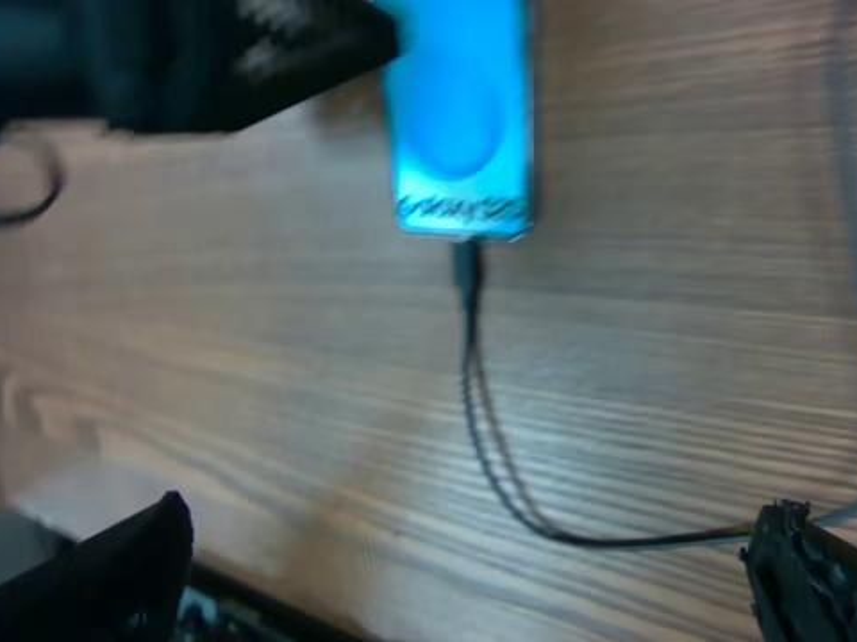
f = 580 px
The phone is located 19.3 cm from the end effector's fingertips.
